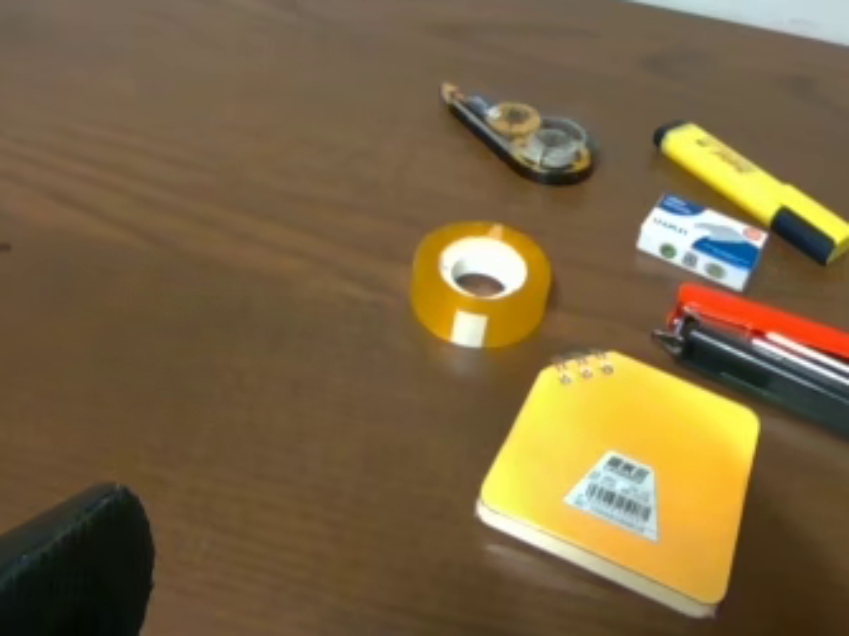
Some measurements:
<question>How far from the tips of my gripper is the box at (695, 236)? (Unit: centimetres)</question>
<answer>28.5 centimetres</answer>
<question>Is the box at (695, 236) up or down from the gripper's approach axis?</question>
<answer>down</answer>
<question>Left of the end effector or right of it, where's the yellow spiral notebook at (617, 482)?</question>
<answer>right</answer>
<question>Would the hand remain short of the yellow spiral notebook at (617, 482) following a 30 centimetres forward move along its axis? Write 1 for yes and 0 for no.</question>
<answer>0</answer>
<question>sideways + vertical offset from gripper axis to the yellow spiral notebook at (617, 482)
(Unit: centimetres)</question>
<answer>right 2.7 centimetres and down 10.8 centimetres</answer>
